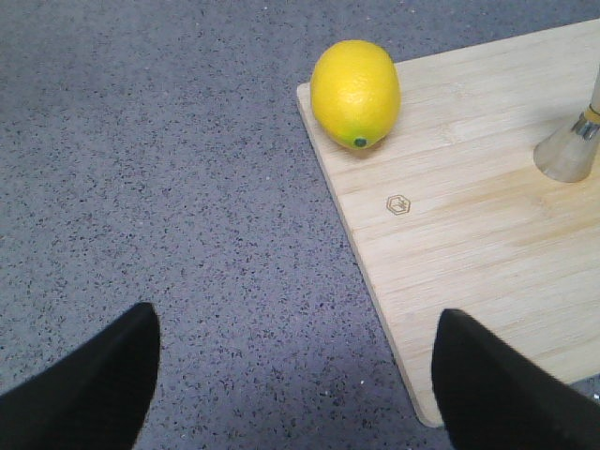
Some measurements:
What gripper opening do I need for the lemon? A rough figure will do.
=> 63 mm
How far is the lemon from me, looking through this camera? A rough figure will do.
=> 311 mm
